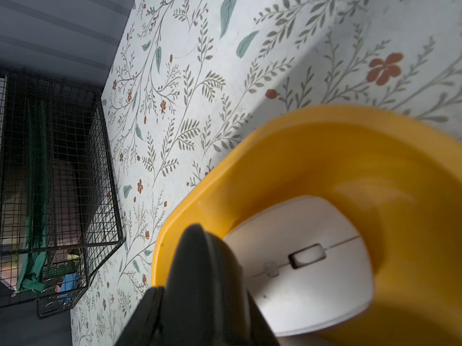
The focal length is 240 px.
- lateral move to align with the white mouse at x=297, y=246: right: 5 centimetres
- fingertip plane to the white mouse at x=297, y=246: 3 centimetres
